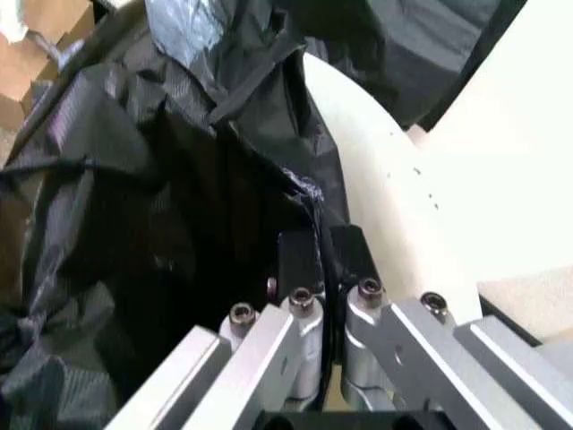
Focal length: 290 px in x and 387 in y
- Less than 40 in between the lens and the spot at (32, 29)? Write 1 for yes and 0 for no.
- 1
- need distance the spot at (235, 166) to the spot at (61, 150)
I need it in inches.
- 2.8 in.
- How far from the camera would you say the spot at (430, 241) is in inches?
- 9.0 in.
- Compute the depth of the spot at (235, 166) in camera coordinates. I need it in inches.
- 5.7 in.
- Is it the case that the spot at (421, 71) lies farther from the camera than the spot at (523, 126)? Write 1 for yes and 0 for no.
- 0
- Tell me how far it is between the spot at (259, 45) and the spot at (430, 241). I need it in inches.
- 6.6 in.
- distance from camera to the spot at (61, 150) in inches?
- 4.6 in.
